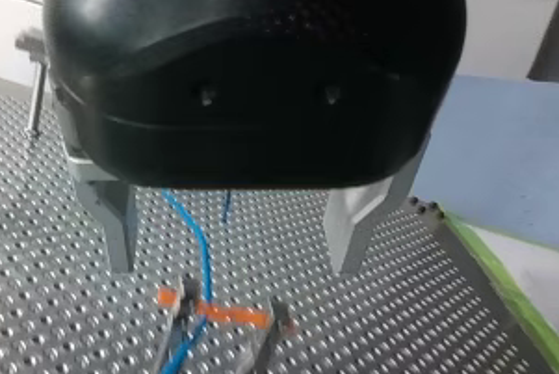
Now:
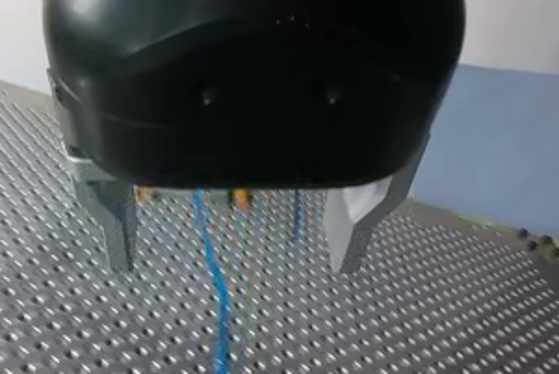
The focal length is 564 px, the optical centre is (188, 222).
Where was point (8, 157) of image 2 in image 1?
out of view
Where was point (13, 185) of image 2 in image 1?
out of view
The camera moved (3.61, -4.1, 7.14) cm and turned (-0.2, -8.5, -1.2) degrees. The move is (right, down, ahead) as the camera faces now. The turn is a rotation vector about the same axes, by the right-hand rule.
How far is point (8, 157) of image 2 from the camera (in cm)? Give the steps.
In image 1: out of view, so can't triangulate
Depth ≈ 56.4 cm
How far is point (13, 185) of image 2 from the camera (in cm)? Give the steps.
In image 1: out of view, so can't triangulate
Depth ≈ 51.9 cm
